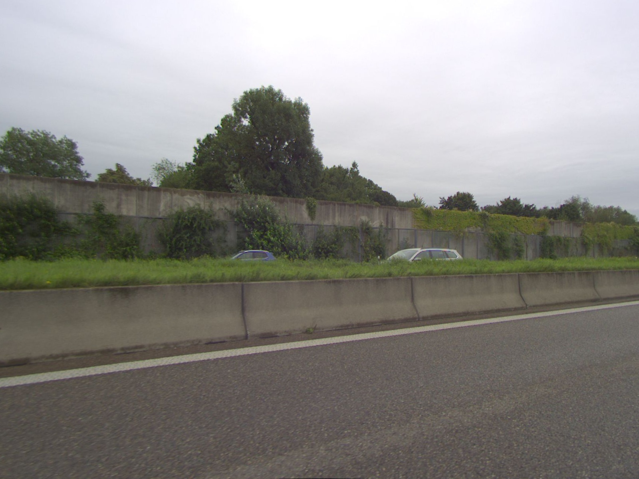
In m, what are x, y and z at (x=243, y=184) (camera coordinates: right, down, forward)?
(-7.28, -5.08, 37.84)

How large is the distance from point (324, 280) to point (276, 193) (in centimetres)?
3204

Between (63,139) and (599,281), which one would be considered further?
(63,139)

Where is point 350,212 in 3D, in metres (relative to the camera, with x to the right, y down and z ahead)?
(3.11, -2.62, 38.99)

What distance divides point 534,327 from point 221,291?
5500 mm

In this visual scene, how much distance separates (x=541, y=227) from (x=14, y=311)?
61.6 m

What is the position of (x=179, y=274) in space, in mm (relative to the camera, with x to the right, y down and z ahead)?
(-2099, 501, 5906)

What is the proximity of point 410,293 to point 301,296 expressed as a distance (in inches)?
94.6

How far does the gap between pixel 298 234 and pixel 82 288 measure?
102ft

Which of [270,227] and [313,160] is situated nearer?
[270,227]

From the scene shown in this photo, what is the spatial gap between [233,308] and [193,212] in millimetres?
25632

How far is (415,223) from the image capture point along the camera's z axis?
143 ft

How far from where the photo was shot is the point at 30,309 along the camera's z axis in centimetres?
477

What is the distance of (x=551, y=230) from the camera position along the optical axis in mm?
56746

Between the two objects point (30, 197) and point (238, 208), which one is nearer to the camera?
point (30, 197)

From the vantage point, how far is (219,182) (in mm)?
51012

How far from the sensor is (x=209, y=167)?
44.0 meters

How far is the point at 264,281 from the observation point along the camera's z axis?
20.8 feet

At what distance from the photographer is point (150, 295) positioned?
5.47 m

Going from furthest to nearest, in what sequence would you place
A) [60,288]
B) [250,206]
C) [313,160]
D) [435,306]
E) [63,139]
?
[63,139] > [313,160] > [250,206] > [435,306] > [60,288]

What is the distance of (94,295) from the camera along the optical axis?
5.11 m

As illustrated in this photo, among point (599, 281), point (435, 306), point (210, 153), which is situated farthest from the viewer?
point (210, 153)

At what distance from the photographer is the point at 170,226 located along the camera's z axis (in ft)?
95.8
